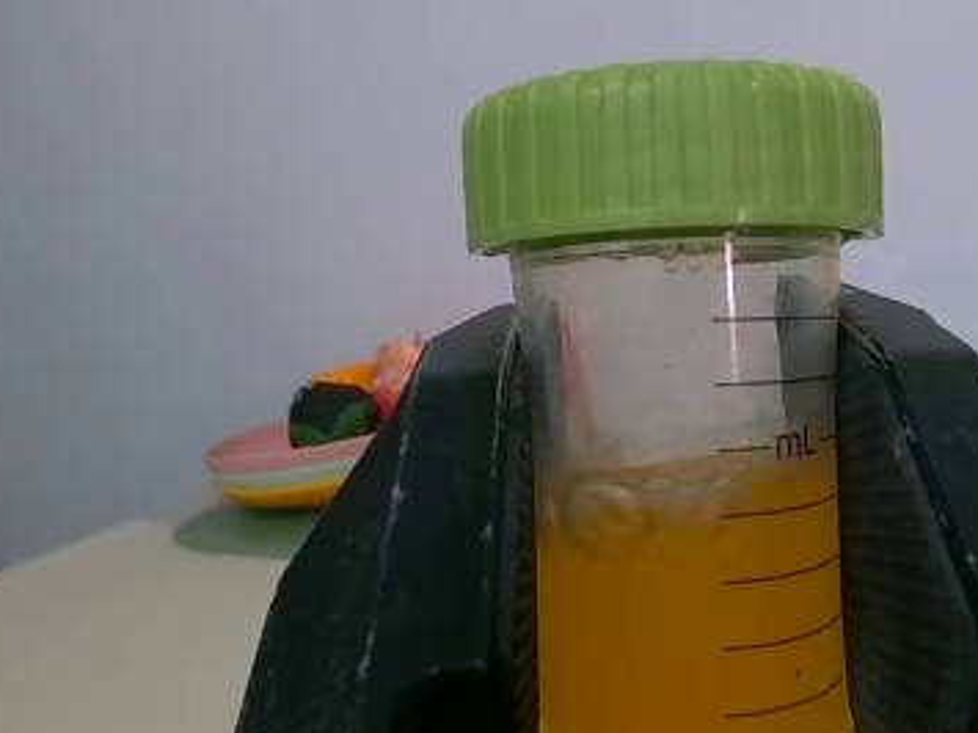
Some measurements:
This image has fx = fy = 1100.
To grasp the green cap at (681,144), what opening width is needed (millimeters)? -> 12mm.
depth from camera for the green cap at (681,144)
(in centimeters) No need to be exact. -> 8cm.
